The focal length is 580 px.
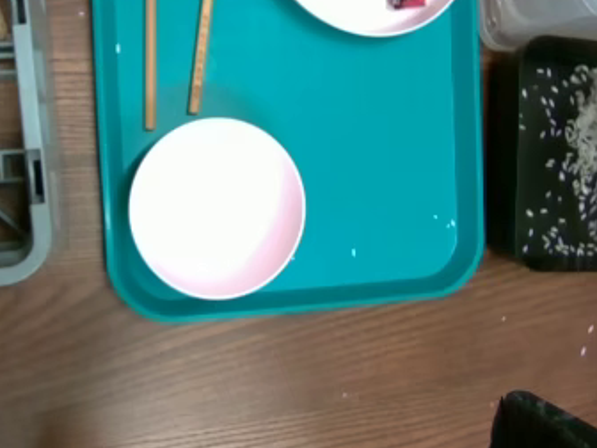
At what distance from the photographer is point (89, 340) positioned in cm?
40.0

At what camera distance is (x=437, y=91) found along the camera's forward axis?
0.489 metres

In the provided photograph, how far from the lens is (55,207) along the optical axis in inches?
13.15

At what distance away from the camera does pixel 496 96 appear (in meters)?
0.507

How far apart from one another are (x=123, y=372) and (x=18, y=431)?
82mm

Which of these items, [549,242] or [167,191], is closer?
[167,191]

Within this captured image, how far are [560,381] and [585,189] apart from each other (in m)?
0.172

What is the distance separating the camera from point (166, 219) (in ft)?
1.281

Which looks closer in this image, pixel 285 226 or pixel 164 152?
pixel 164 152

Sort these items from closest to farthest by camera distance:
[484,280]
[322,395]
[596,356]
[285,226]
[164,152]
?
[164,152] → [285,226] → [322,395] → [484,280] → [596,356]

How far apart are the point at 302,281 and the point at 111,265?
0.149m

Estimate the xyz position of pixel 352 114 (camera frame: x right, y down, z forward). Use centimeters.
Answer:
(4.1, -8.6, 46.2)

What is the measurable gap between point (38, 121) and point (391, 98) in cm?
28.5

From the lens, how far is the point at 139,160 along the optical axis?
1.317 feet

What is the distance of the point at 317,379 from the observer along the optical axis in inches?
18.33

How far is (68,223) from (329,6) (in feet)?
0.832

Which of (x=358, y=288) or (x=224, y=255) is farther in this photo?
(x=358, y=288)

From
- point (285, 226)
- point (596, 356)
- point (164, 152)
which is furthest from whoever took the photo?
point (596, 356)

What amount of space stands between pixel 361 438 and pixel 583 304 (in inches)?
9.37

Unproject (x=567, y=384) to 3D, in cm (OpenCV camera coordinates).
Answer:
(23.6, 14.3, 55.2)

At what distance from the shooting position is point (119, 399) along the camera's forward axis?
410 mm

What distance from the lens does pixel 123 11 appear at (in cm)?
39.3

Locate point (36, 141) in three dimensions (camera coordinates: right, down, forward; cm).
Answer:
(-13.7, -4.3, 28.6)
